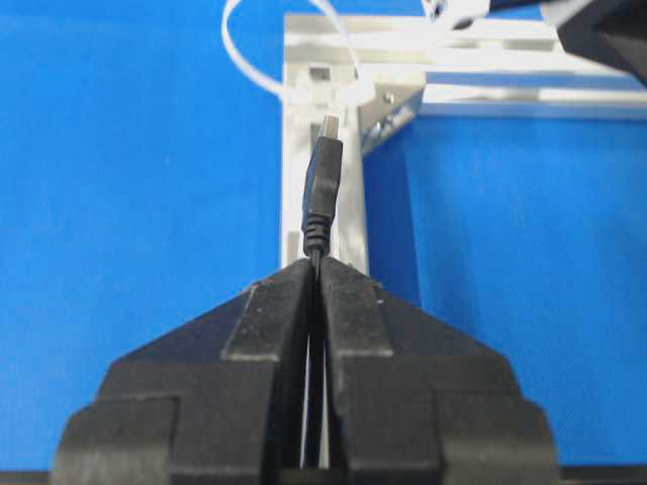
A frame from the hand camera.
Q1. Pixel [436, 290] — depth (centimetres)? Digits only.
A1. 24.0

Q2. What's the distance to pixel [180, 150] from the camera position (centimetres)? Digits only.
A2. 26.7

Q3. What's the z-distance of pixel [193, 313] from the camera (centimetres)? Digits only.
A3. 23.2

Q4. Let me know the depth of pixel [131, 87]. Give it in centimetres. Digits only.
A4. 28.2

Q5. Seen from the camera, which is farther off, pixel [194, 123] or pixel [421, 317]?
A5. pixel [194, 123]

